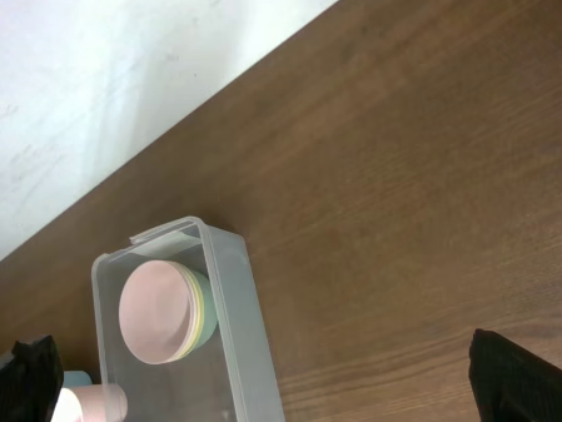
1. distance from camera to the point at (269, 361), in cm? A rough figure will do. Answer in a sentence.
Measured from the camera, the point at (269, 361) is 46 cm away.
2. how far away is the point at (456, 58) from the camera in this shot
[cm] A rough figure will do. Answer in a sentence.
From the look of it, the point at (456, 58) is 42 cm from the camera.
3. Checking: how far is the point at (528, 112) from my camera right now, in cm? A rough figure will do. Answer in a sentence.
From where the picture was taken, the point at (528, 112) is about 38 cm away.
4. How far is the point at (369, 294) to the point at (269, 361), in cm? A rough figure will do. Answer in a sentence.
The point at (269, 361) lies at a distance from the point at (369, 294) of about 14 cm.
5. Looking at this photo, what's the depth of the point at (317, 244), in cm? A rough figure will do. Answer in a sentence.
The range from the camera to the point at (317, 244) is 46 cm.
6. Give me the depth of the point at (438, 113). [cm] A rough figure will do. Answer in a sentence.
Seen from the camera, the point at (438, 113) lies at a depth of 42 cm.
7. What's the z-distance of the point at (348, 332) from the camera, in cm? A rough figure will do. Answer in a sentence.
The distance between the lens and the point at (348, 332) is 43 cm.
